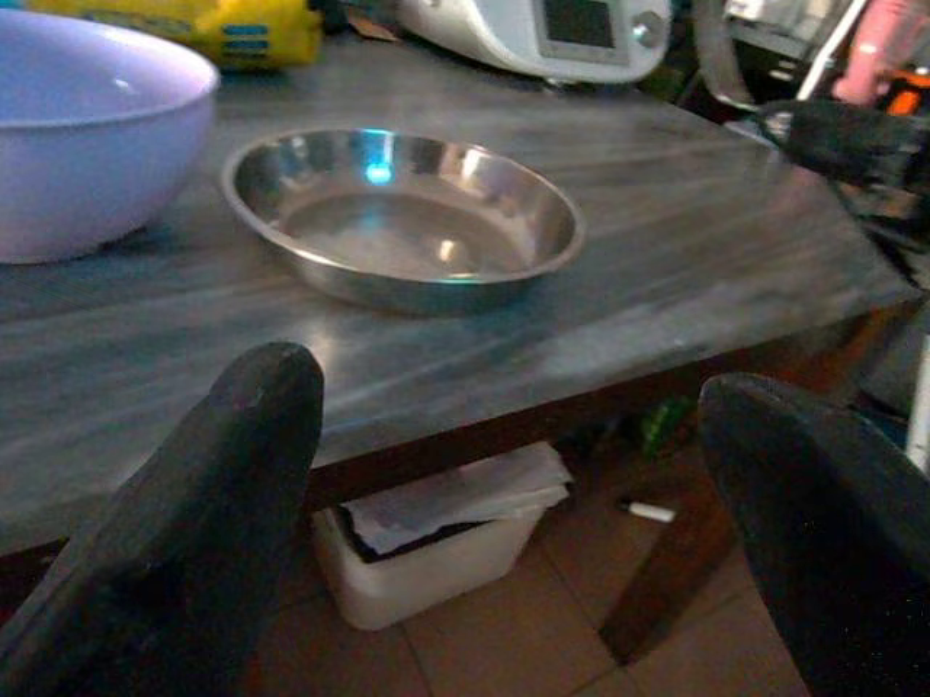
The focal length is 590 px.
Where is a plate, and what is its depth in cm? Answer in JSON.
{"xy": [401, 215], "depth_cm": 29.1}
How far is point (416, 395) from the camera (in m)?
0.20
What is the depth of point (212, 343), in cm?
20.1
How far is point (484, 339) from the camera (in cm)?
23.5
